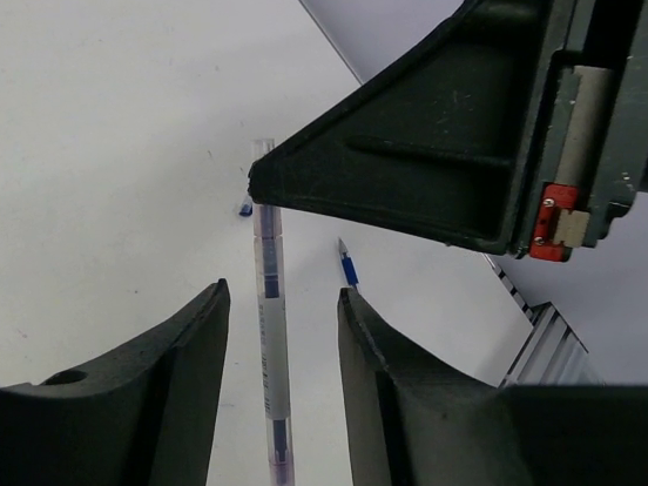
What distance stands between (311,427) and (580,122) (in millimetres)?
356

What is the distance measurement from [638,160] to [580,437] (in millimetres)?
99

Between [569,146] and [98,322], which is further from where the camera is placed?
[98,322]

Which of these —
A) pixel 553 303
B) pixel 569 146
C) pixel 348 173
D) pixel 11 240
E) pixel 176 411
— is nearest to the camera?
pixel 176 411

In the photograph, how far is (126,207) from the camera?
0.389 metres

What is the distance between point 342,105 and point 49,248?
299 mm

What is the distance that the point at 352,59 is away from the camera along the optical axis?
2.354ft

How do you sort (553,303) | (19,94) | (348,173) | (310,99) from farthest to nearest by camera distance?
(553,303) → (310,99) → (19,94) → (348,173)

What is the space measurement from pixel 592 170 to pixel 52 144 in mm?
398

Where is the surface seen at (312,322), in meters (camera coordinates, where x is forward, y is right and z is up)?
(0.449, -0.011, -0.077)

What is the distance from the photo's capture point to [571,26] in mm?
111

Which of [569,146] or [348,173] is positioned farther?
[348,173]

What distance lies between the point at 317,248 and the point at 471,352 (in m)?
0.233

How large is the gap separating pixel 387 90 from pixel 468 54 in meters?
0.024

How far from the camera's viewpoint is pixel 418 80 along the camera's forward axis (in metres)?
0.134

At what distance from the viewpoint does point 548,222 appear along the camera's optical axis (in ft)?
0.390

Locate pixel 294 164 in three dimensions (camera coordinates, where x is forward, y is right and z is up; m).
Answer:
(0.147, -0.010, 0.025)

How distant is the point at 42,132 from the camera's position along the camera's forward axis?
37.3cm

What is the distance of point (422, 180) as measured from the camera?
139mm

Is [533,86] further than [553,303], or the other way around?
[553,303]

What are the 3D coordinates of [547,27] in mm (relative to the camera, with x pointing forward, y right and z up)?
(112, 54, 52)

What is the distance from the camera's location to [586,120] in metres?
0.112

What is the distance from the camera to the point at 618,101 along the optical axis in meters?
0.107
